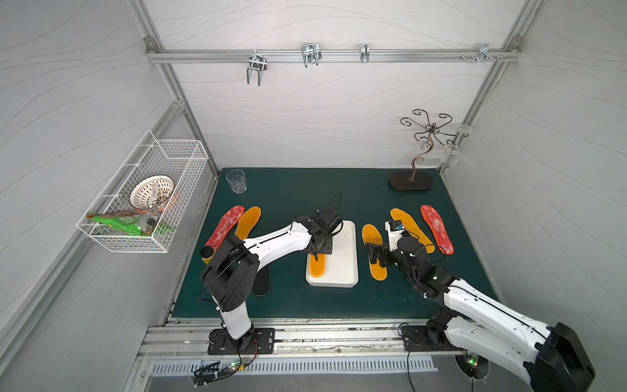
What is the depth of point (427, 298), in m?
0.59
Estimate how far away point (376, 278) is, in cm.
88.5
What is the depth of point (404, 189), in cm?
114.9
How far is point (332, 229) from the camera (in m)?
0.73
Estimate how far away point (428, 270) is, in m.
0.63
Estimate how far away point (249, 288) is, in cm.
48.1
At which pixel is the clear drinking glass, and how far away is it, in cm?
(236, 177), 115.9 cm
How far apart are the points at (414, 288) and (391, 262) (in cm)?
12.5
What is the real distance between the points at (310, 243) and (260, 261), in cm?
18.8
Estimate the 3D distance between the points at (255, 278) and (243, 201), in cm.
71.4
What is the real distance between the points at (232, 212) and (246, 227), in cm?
11.4
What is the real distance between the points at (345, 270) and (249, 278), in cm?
51.3
